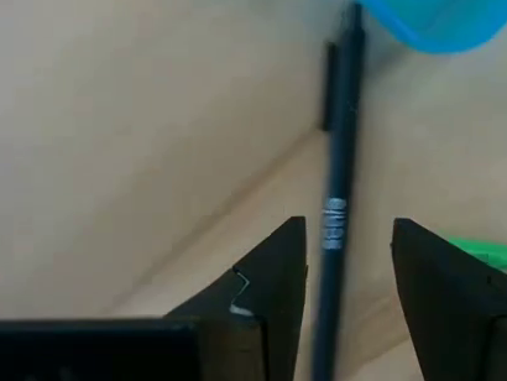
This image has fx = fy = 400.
**Compared with the left side of the image, does the right side show more or less of the thin black pen near column 339, row 173?**
More

**Cutting the print down the middle and keeping only the left piece, would you still have most of the thin black pen near column 339, row 173?**
No

